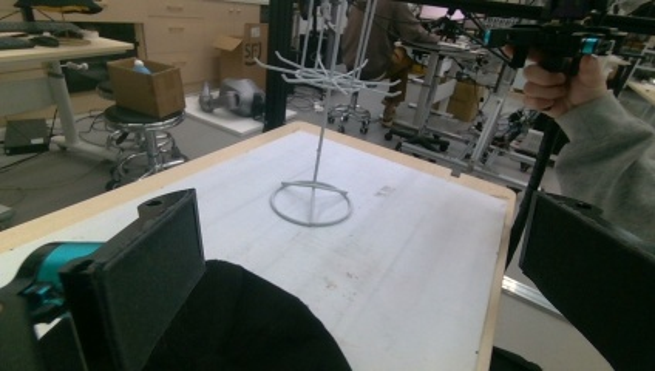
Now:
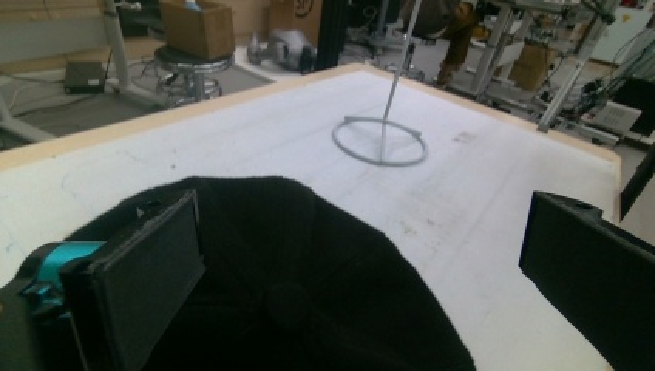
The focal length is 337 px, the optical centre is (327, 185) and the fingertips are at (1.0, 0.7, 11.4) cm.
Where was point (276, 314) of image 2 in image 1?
out of view
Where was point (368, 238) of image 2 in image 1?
[283, 305]
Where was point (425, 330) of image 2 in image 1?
out of view
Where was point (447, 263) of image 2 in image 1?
[360, 310]
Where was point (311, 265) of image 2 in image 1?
[234, 335]
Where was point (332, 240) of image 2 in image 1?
[253, 312]
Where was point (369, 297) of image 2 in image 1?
[281, 354]
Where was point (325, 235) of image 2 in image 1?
[247, 309]
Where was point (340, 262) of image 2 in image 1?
[258, 329]
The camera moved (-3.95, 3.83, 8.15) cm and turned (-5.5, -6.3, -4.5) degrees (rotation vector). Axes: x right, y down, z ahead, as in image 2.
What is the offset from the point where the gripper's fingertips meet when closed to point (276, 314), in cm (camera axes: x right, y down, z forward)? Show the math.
Match in image 1: out of view, so can't triangulate
Estimated depth ~ 13.4 cm
Right of the camera = (x - centre x) * depth / focal length = (276 - 327) * 13.4 / 337 = -2.0 cm
Down from the camera = (y - centre y) * depth / focal length = (314 - 185) * 13.4 / 337 = 5.1 cm
Offset = (right, down, depth) - fingertips = (-2.0, 5.1, 13.4) - (1.0, 0.7, 11.4) = (-3.0, 4.4, 2.0) cm
Between the fingers? no
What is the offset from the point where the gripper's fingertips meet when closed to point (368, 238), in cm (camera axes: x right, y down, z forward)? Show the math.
Match in image 1: (283, 305)
Lens distortion: small
Without the rotation = (283, 305) rotated by (5.5, 6.3, 4.5) degrees = (313, 267)
Disparity in x = 313 - 368 = -55 px
Pixels from centre = 313 - 327 = -14 px
Depth = (focal length * move right - pixels from centre * move ahead) / disparity = (337 * (-3.95) - (-14) * 8.15) / (-55) = (-1331.15 - (-114.1)) / (-55) = -1217.05 / (-55) = 22.1 cm
Right of the camera = (x - centre x) * depth / focal length = (368 - 327) * 22.1 / 337 = 2.7 cm
Down from the camera = (y - centre y) * depth / focal length = (238 - 185) * 22.1 / 337 = 3.5 cm
Offset = (right, down, depth) - fingertips = (2.7, 3.5, 22.1) - (1.0, 0.7, 11.4) = (1.7, 2.8, 10.7) cm
Between the fingers? no
